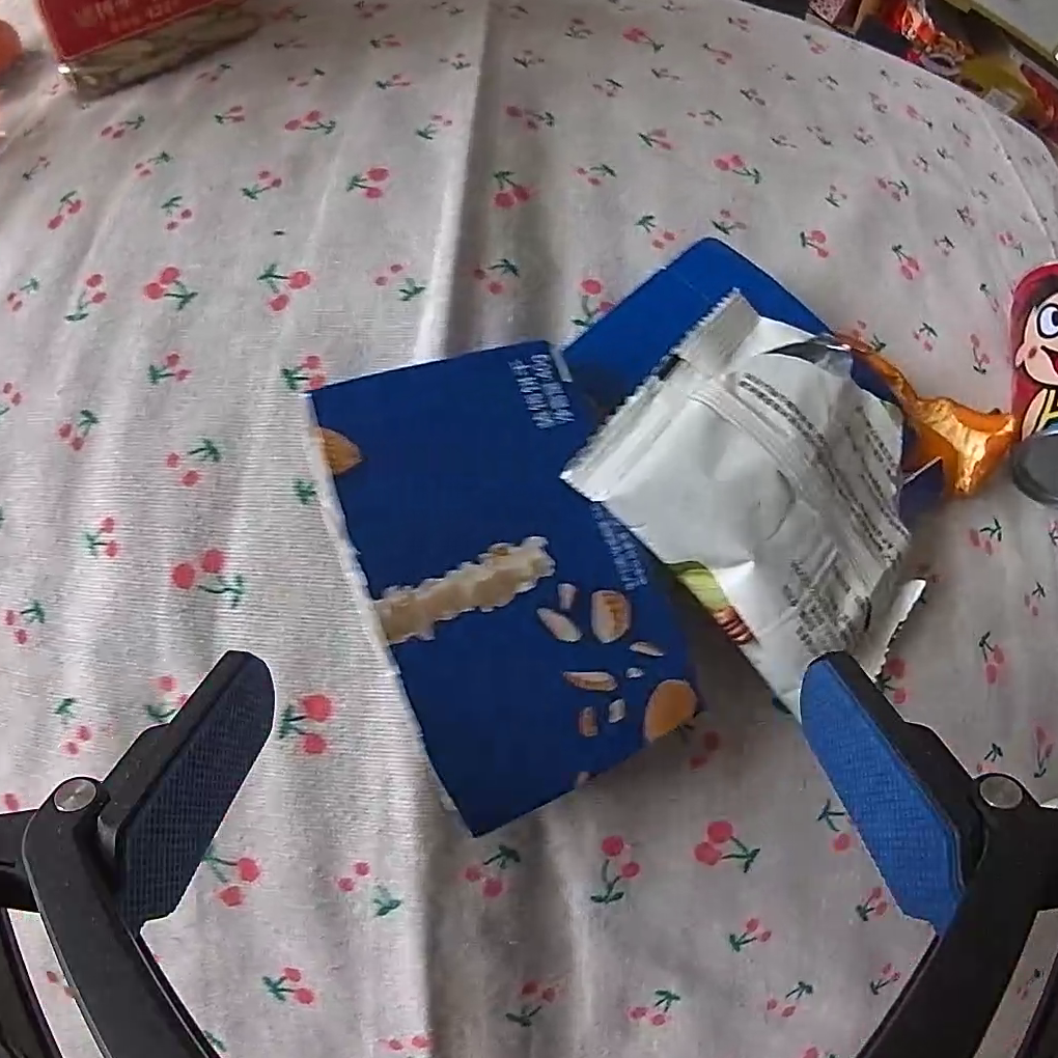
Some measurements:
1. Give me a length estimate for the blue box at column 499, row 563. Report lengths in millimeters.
Approximately 85 millimeters
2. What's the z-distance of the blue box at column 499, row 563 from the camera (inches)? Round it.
Approximately 5 inches
